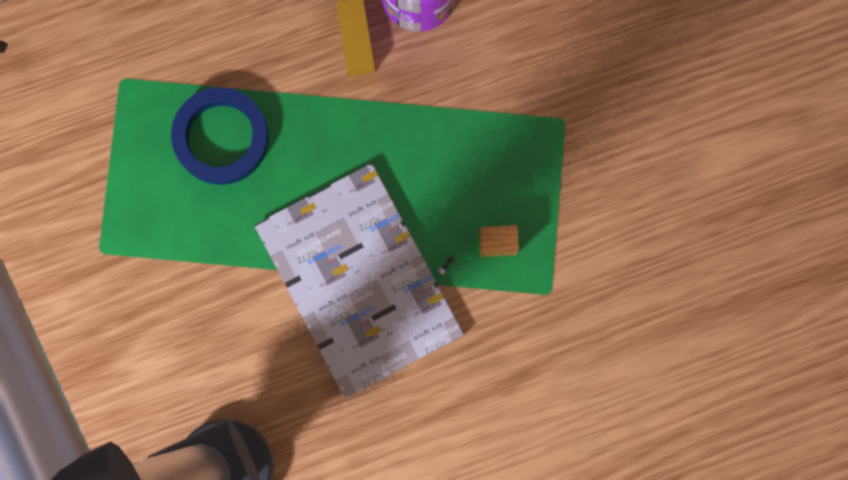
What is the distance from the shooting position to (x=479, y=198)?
1.565m

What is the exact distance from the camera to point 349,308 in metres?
1.533

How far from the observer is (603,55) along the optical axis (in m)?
1.586

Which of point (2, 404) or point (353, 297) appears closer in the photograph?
point (2, 404)

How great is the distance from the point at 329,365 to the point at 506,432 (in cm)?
21.2

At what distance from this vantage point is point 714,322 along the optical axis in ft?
5.082

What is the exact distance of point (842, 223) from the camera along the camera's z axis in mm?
1563

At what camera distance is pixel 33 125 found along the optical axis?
1.576m

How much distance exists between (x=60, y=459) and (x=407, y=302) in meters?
0.743

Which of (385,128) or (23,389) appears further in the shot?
(385,128)

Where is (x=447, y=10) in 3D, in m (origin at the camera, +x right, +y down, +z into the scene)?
(0.027, -0.260, 1.552)

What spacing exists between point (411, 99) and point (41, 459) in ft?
2.767

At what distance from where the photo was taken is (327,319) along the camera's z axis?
1.532 meters

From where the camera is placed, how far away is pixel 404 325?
1.531 metres

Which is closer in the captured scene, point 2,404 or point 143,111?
point 2,404

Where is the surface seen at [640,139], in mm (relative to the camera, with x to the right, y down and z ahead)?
(249, -116, 1574)
